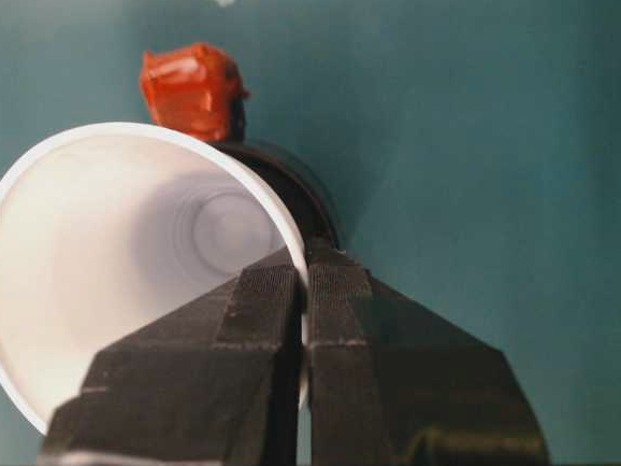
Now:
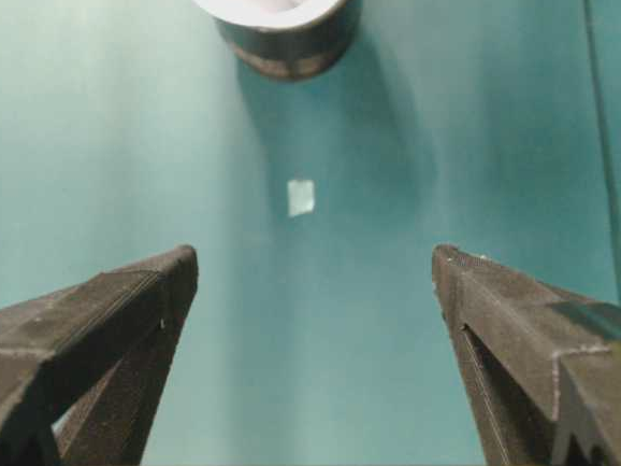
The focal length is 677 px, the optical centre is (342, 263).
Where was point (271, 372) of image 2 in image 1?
out of view
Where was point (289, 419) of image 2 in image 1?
out of view
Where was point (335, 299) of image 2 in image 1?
out of view
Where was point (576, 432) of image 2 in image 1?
on the gripper
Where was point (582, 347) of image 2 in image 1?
on the gripper
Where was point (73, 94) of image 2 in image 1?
out of view
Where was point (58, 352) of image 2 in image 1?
on the gripper
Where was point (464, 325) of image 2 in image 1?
on the gripper
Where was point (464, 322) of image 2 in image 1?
on the gripper
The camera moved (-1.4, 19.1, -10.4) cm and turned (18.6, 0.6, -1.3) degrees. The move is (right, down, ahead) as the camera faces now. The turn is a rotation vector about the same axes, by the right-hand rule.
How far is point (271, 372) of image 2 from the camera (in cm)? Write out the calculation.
Match in image 1: out of view, so can't triangulate
Estimated depth ≈ 31.9 cm
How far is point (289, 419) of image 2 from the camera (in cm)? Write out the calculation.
Match in image 1: out of view, so can't triangulate
Estimated depth ≈ 31.6 cm
